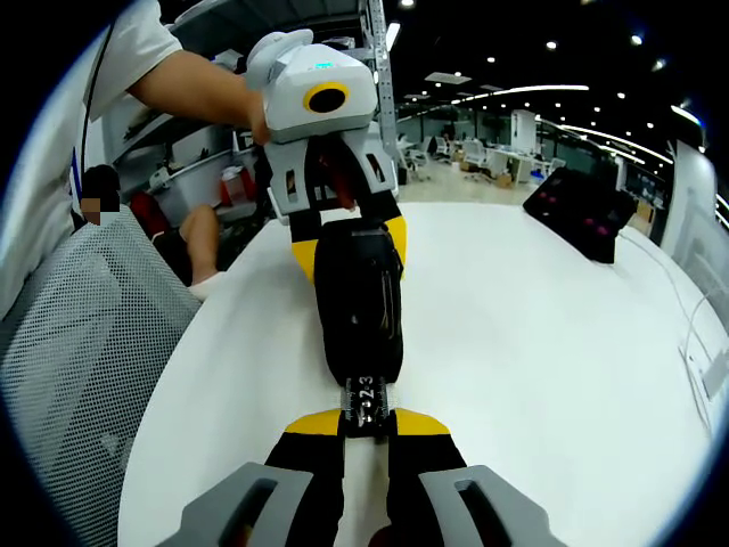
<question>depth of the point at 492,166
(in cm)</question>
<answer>326.2 cm</answer>
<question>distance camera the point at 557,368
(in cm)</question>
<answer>13.0 cm</answer>
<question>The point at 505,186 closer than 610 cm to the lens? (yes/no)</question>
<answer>Yes</answer>
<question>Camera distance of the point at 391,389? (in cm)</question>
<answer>14.1 cm</answer>
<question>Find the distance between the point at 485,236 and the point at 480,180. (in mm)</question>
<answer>3960 mm</answer>
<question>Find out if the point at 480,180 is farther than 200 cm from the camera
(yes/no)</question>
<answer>Yes</answer>
